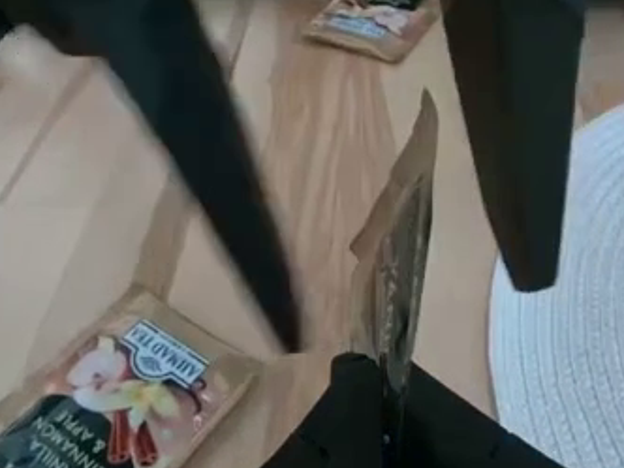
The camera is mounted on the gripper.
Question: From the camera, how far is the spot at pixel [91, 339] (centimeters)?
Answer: 21.2 cm from the camera.

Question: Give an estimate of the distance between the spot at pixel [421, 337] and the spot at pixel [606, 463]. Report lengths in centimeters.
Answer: It's about 6.9 cm.

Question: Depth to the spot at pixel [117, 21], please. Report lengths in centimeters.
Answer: I'd estimate 8.3 cm.

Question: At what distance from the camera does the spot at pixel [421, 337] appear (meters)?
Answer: 0.211 m.

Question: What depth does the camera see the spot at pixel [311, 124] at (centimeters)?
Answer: Its depth is about 29.7 cm.

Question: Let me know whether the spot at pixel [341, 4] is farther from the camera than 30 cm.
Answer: Yes.

